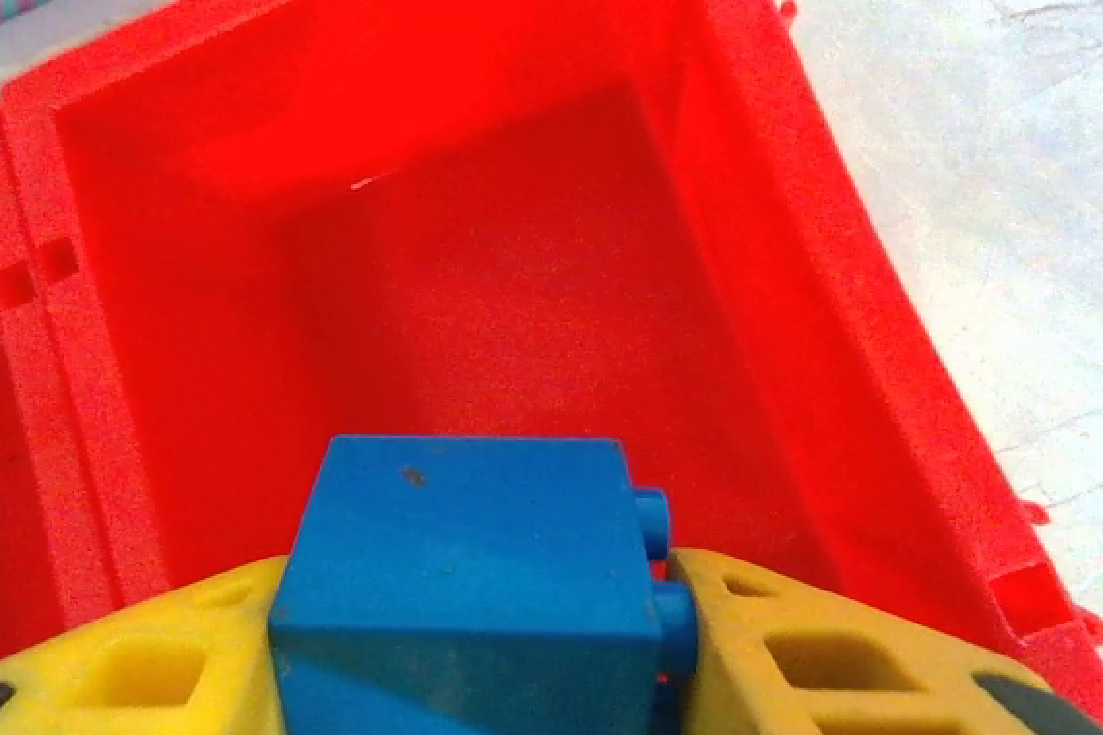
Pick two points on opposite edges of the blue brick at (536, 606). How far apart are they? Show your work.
True span ≈ 4.2 cm
Edge pixels: (274, 606), (693, 606)
Apparent span = 693 − 274 = 419 px
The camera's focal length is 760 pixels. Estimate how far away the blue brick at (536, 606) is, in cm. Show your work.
Distance = focal length × true span ÷ apparent span = 760 × 4.2 ÷ 419 = 7.6 cm
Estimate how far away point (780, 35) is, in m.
0.105
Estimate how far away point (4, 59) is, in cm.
25.0
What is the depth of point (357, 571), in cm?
7.7
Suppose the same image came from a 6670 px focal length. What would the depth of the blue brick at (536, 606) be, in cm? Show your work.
Distance = focal length × true span ÷ apparent span = 6670 × 4.2 ÷ 419 = 66.9 cm
